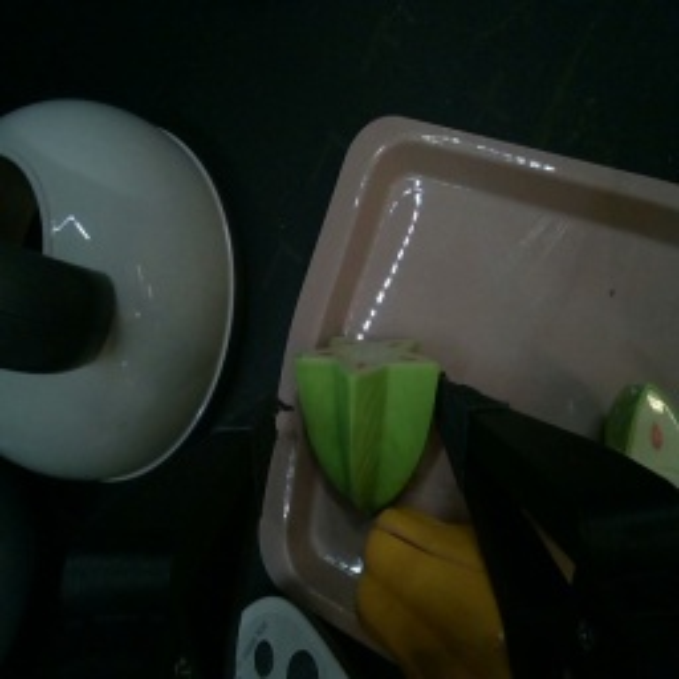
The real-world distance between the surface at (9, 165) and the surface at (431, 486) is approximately 16.8cm.
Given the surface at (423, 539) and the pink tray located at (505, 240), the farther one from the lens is the pink tray located at (505, 240).
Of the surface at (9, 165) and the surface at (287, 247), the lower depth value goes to the surface at (9, 165).
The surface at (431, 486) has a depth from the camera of 16.0cm.
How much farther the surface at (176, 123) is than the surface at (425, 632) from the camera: 7.9cm.
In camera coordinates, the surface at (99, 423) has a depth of 14.6cm.
